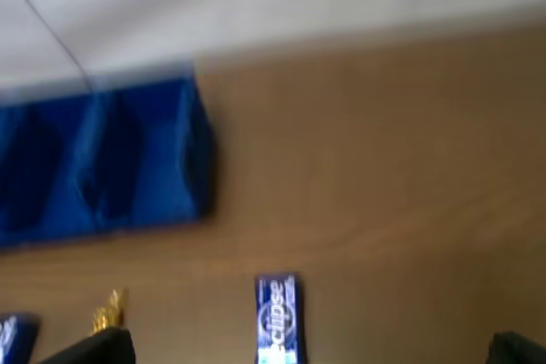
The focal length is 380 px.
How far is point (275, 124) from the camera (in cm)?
45.8
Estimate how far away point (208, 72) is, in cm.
52.2
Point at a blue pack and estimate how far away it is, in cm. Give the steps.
Location: (281, 355)
Endpoints: (258, 326), (301, 326)
Span in the image = 301 − 258 = 43 px
True span ≈ 3.5 cm
Distance from the camera = focal length × true span ÷ span in the image = 380 × 3.5 ÷ 43 = 30.9 cm
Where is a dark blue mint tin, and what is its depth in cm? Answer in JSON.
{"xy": [6, 337], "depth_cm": 31.8}
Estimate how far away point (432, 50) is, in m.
0.503
